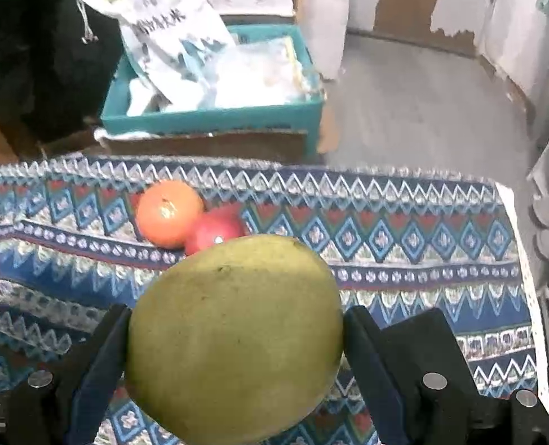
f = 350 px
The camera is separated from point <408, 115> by 108.3 cm.
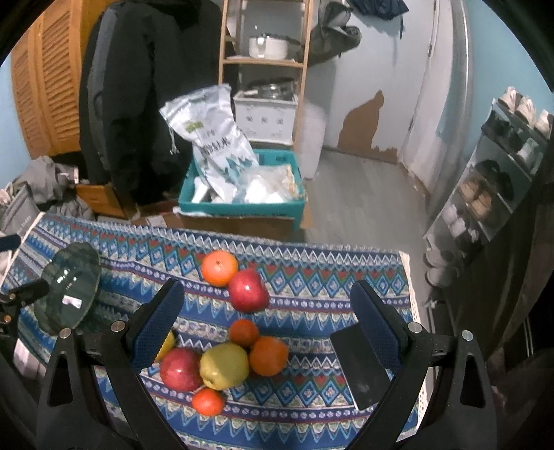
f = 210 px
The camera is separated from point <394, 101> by 118.9 cm.
